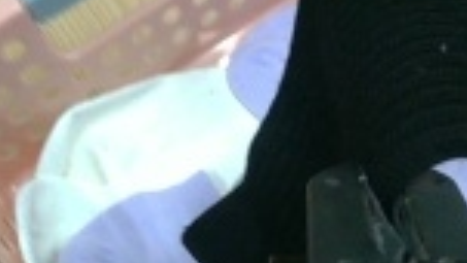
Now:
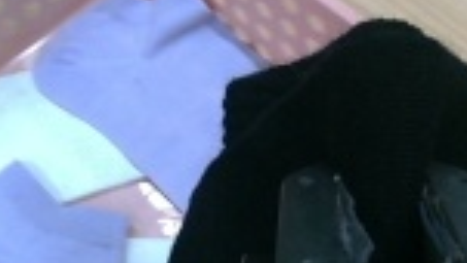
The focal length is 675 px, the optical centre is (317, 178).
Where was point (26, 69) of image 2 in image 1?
[220, 65]
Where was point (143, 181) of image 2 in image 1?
hidden
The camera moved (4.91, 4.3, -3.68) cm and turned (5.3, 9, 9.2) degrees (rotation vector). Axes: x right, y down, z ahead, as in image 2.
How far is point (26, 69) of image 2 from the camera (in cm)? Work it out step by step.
Match in image 1: (220, 65)
Lens distortion: small
Without the rotation = (220, 65) rotated by (-5.3, -9, -9.2) degrees = (98, 151)
Parallax in y = 151 - 69 = 82 px
Pixels from centre = 151 - 178 = -27 px
Depth = (focal length · move down - pixels from centre · move ahead) / parallax = (675 · 4.3 - (-27) · (-3.68)) / 82 = (2902.5 - 99.36) / 82 = 2803.14 / 82 = 34.2 cm
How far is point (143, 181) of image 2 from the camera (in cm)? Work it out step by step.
Match in image 1: hidden, so can't triangulate
Depth ≈ 32.0 cm
